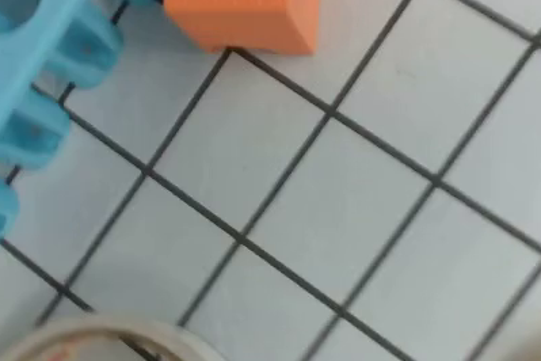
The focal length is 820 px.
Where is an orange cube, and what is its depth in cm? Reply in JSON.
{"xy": [228, 3], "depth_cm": 24.7}
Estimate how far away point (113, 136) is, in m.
0.293
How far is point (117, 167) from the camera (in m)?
0.291
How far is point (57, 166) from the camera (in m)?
0.296
